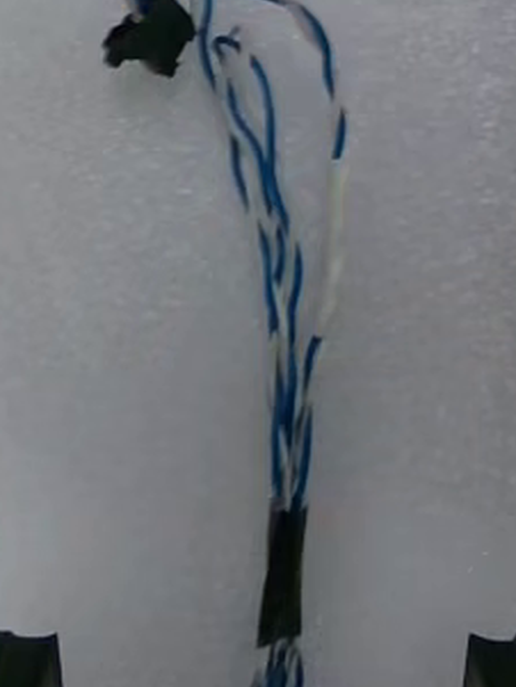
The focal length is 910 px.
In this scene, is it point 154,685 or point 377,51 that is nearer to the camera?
point 377,51

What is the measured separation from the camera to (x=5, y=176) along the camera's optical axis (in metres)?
0.13

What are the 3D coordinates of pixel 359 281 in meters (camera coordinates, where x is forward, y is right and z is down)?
(0.122, 0.014, -0.009)

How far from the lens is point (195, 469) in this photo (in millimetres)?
131

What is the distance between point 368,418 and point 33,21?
72 mm

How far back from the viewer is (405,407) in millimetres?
125

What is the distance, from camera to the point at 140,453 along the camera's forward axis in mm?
132

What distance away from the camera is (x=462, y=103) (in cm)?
11.5

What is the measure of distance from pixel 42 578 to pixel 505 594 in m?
0.07

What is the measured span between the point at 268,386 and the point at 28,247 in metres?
0.04

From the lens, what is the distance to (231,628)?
5.36 inches

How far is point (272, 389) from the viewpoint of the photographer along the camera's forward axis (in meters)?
0.13

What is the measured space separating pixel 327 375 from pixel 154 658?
0.05m

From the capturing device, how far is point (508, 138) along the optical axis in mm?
115

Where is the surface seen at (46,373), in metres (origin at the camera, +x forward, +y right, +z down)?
(0.132, -0.030, 0.004)

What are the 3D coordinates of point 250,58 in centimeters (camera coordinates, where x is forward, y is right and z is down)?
(11.7, -0.1, -3.8)

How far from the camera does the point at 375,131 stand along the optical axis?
11.7 centimetres

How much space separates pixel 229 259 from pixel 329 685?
63 mm

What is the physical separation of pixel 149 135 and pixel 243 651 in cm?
7.5

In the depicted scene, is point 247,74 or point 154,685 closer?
point 247,74
